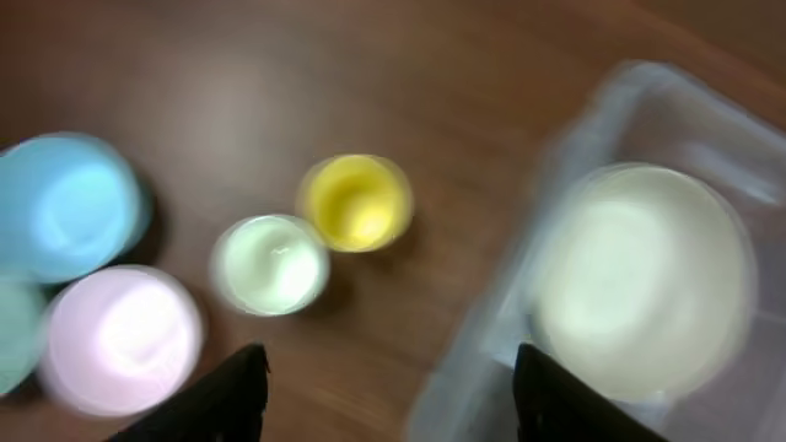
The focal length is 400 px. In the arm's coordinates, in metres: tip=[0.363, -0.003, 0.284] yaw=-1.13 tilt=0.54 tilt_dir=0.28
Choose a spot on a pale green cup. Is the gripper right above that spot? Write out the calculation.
Pale green cup: pixel (272, 265)
Going straight down, the gripper lands at: (362, 279)
Offset right in the image: about -0.087 m
Offset up in the image: about 0.013 m
Image right, in the arm's axes = (cos(yaw), sin(yaw)) = (cos(-1.13), sin(-1.13)) = (0.427, -0.904)
Image up, in the arm's axes = (-sin(yaw), cos(yaw)) = (0.904, 0.427)
Move = offset right * image right + offset up * image up = -0.087 * (0.427, -0.904) + 0.013 * (0.904, 0.427) = (-0.025, 0.084) m
Goal = tip + move = (0.363, -0.003) + (-0.025, 0.084) = (0.338, 0.081) m
Length of the move = sqrt((-0.025)^2 + 0.084^2) = 0.088 m
Lined up (within 0.02 m)? 0.088 >= 0.02, so no
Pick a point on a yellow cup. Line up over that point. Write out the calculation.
Yellow cup: pixel (356, 201)
Going straight down, the gripper lands at: (362, 279)
Offset right in the image: about -0.007 m
Offset up in the image: about 0.076 m
Image right, in the arm's axes = (cos(yaw), sin(yaw)) = (cos(-1.13), sin(-1.13)) = (0.427, -0.904)
Image up, in the arm's axes = (-sin(yaw), cos(yaw)) = (0.904, 0.427)
Move = offset right * image right + offset up * image up = -0.007 * (0.427, -0.904) + 0.076 * (0.904, 0.427) = (0.066, 0.039) m
Goal = tip + move = (0.363, -0.003) + (0.066, 0.039) = (0.429, 0.036) m
Length of the move = sqrt(0.066^2 + 0.039^2) = 0.077 m
Lined up to begin with (within 0.02 m)? 0.077 >= 0.02, so no
